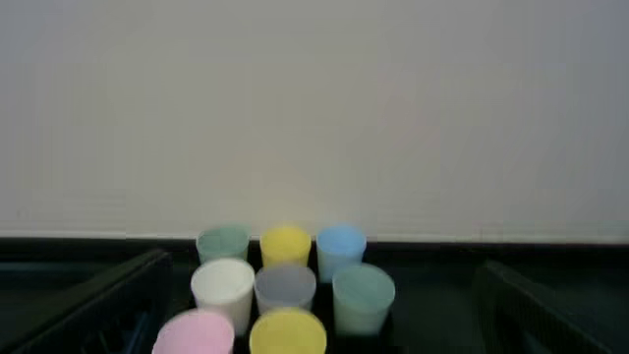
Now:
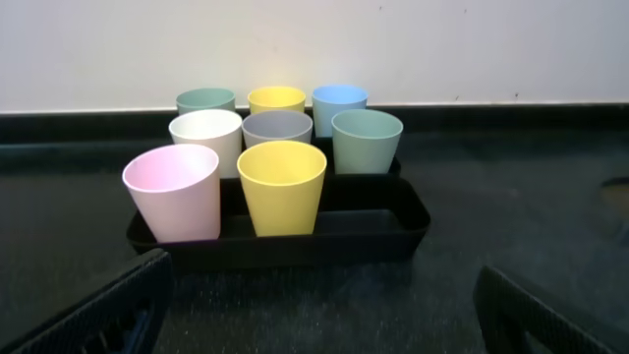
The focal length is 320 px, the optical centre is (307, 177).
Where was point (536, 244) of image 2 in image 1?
out of view
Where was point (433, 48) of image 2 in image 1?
[425, 199]
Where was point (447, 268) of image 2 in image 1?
out of view
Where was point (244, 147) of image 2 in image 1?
[254, 300]
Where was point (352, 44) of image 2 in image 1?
[353, 196]
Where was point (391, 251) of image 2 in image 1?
out of view
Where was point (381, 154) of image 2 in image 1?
[376, 324]
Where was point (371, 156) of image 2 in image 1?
[366, 326]
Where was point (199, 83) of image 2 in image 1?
[217, 220]
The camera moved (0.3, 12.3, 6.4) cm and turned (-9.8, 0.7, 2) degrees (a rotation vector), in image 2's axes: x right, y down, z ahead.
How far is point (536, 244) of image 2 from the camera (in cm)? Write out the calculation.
Match in image 1: out of view, so can't triangulate
Estimated depth ≈ 30.9 cm
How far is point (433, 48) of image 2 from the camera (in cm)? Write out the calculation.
Match in image 1: (425, 199)
Lens distortion: small
Without the rotation = (425, 199) rotated by (9.8, -0.7, -2) degrees = (421, 140)
Parallax in y = 140 − 48 = 92 px
Pixels from centre = 140 − 177 = -37 px
Depth = (focal length × move down − pixels from centre × move ahead) / parallax = (320 × 12.3 − (-37) × 6.4) / 92 = (3936 − (-236.8)) / 92 = 4172.8 / 92 = 45.4 cm
